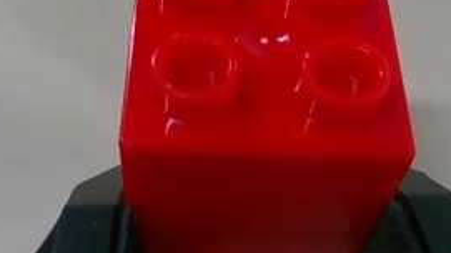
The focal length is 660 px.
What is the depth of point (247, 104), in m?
0.073
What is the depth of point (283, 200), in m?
0.076
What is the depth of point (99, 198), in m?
0.080
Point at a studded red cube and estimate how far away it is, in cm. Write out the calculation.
Location: (268, 148)
Endpoints: (123, 106), (409, 117)
Size in pixels = sqrt((409 - 123)^2 + (117 - 106)^2) = 286 px
True size: about 3.2 cm
Distance = focal length * true size / size in pixels = 660 * 3.2 / 286 = 7.4 cm
